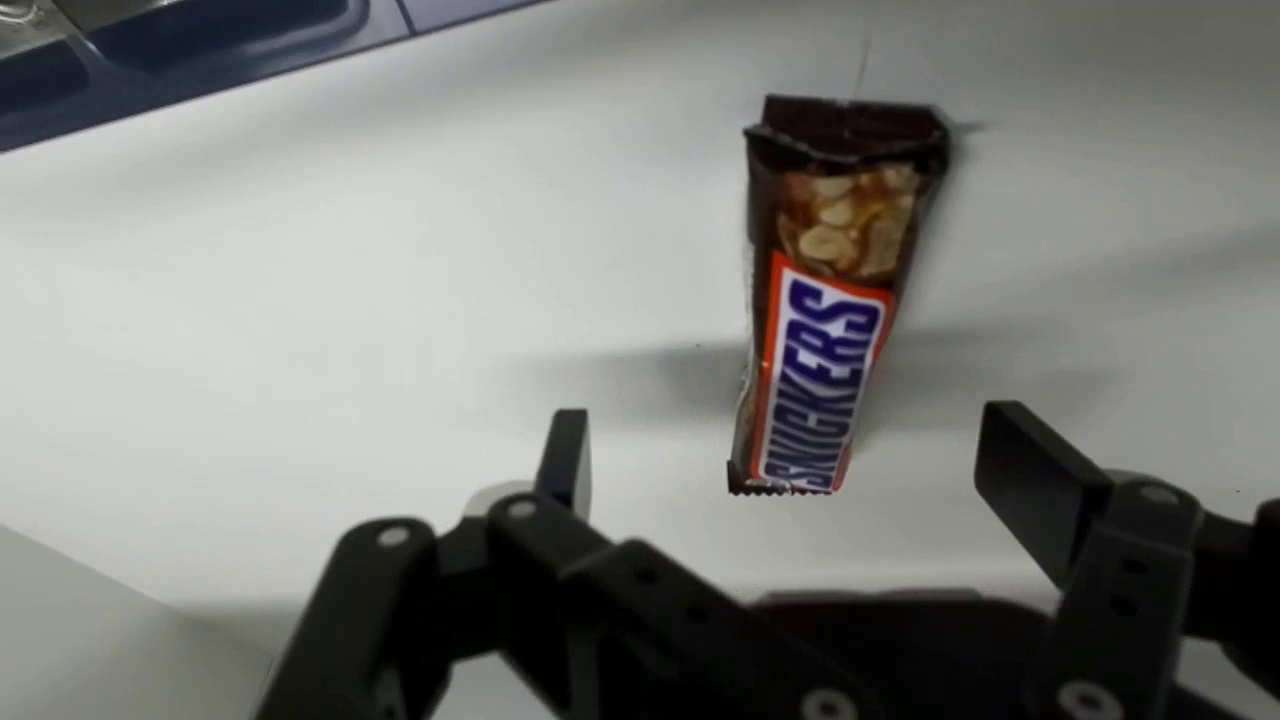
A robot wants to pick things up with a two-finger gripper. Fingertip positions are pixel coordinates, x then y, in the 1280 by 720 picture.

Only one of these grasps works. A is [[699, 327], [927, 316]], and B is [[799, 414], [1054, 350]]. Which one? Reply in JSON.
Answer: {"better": "A", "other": "finger_hits_object"}

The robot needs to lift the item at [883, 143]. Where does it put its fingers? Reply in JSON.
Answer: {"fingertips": [[701, 325], [911, 330]]}

